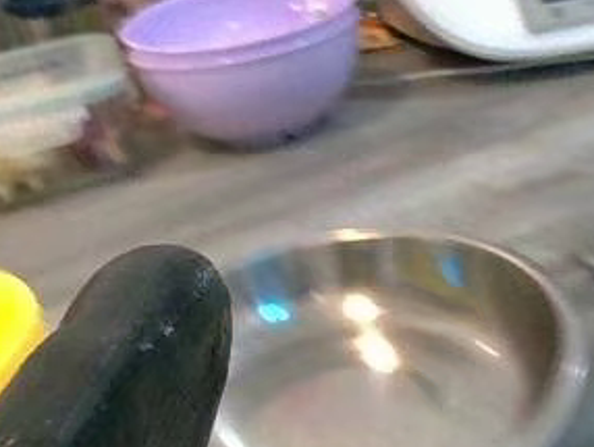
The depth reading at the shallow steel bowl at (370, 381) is 27.8 centimetres.
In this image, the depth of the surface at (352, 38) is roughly 50.0 centimetres.
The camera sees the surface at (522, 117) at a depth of 47.6 centimetres.
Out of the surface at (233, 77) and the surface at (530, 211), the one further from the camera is the surface at (233, 77).
